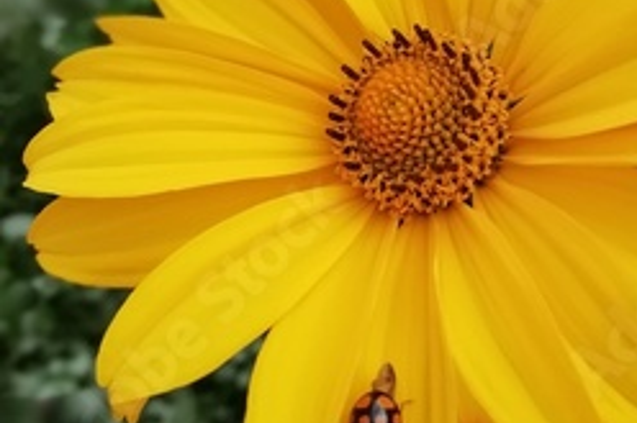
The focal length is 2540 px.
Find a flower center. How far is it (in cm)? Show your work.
Pixel: (419, 121)
Opposite edges: (373, 201), (466, 42)
Span in pixels = sqrt((466 - 373)^2 + (201 - 42)^2) = 184 px
Actual span ≈ 1.7 cm
Distance from the camera = focal length * actual span / span in pixels = 2540 * 1.7 / 184 = 23.5 cm
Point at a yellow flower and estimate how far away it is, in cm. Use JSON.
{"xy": [443, 137], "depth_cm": 22.9}
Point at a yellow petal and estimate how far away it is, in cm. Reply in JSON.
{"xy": [422, 401], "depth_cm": 21.7}
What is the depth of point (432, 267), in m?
0.223
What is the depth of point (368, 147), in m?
0.229
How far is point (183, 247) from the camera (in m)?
0.218
